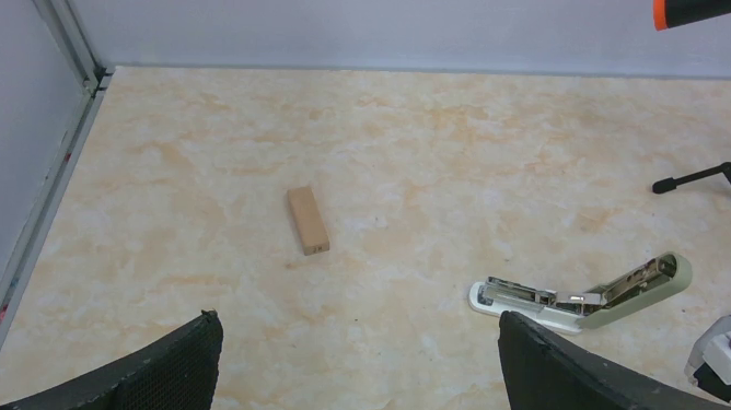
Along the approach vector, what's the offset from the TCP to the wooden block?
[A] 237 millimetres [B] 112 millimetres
[A]
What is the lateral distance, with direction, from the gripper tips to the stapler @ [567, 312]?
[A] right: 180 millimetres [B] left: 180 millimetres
[A]
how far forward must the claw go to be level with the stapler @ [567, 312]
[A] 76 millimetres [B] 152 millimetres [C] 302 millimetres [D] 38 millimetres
[B]
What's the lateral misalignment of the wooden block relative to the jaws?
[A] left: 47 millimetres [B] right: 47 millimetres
[A]
